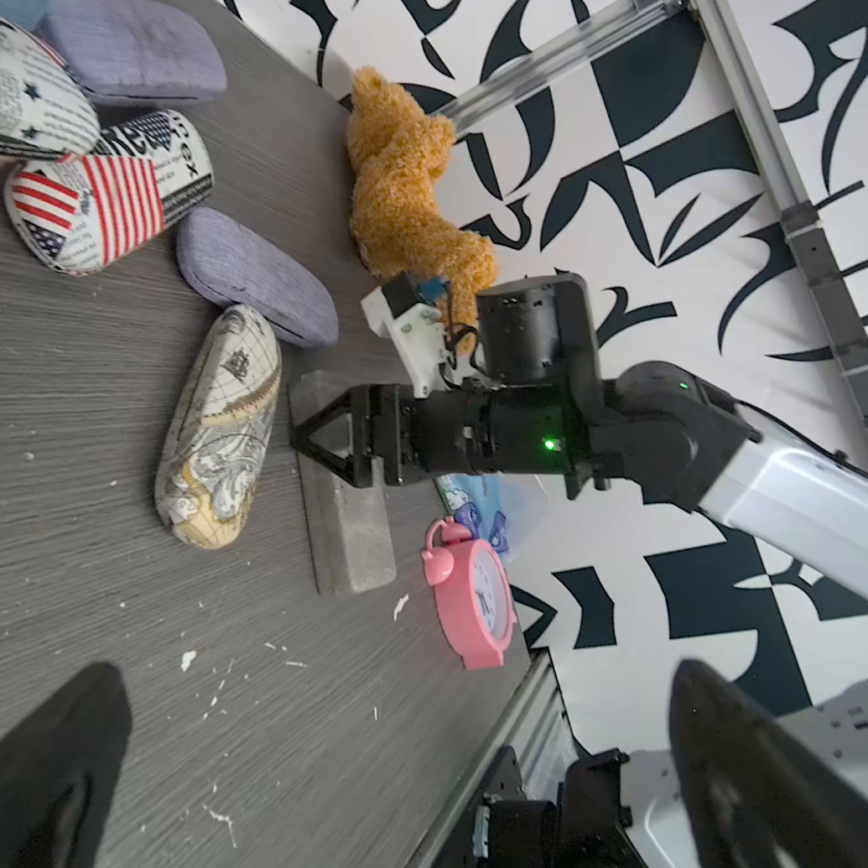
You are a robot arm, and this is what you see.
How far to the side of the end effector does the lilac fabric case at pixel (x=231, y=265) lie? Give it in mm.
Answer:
It's 104 millimeters to the left.
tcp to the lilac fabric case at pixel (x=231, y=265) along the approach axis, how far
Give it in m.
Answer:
Something like 0.314 meters.
